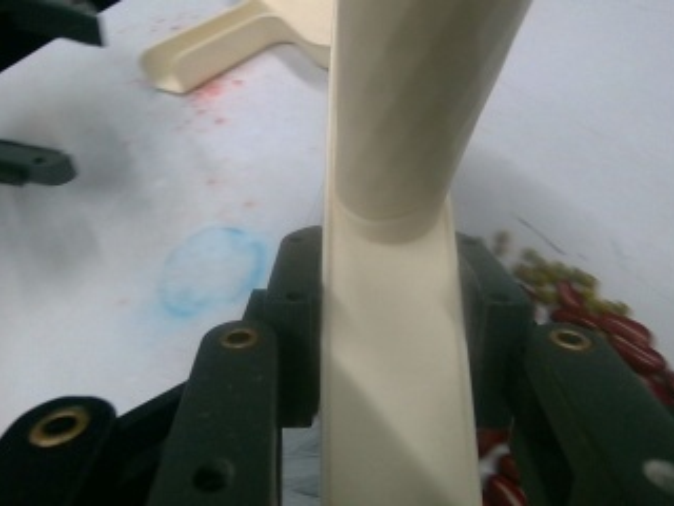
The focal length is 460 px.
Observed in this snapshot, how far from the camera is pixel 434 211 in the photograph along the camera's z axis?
0.317 feet

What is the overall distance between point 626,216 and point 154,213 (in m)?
0.20

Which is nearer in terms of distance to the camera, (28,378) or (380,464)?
(380,464)

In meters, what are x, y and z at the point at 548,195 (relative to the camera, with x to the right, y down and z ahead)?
(0.082, -0.022, 0.177)

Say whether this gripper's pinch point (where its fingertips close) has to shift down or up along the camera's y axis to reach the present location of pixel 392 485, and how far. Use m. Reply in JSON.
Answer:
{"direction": "down", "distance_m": 0.030}

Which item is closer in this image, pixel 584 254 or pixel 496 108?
pixel 584 254

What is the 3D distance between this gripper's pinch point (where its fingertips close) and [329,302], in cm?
2.7

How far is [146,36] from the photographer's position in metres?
0.33

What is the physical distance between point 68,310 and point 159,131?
11.3cm

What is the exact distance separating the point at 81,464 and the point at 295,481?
0.326 feet

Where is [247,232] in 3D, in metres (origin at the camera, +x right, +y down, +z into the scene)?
(-0.040, -0.009, 0.204)

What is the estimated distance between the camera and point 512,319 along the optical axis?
0.08 metres

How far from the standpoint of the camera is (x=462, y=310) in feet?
0.29

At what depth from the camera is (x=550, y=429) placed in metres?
0.07

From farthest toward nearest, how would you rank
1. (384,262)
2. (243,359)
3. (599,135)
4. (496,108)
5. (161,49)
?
(161,49), (496,108), (599,135), (384,262), (243,359)

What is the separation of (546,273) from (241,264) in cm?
11.9

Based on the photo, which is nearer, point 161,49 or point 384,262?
point 384,262

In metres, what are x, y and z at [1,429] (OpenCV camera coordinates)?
(-0.134, 0.070, 0.182)

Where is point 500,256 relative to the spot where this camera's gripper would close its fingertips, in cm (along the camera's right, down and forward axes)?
(5.0, -0.5, 5.5)

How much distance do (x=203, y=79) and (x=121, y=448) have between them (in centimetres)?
25.4

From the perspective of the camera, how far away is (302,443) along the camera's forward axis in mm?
147

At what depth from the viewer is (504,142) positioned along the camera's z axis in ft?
0.64

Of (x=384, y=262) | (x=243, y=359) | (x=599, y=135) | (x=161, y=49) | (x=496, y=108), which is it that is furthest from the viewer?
(x=161, y=49)

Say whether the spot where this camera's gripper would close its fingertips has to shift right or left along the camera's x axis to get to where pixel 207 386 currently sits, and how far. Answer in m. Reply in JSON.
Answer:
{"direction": "left", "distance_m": 0.027}

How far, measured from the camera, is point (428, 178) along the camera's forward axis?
3.36 inches

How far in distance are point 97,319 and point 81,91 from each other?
7.52 inches

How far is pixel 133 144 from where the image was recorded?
262 millimetres
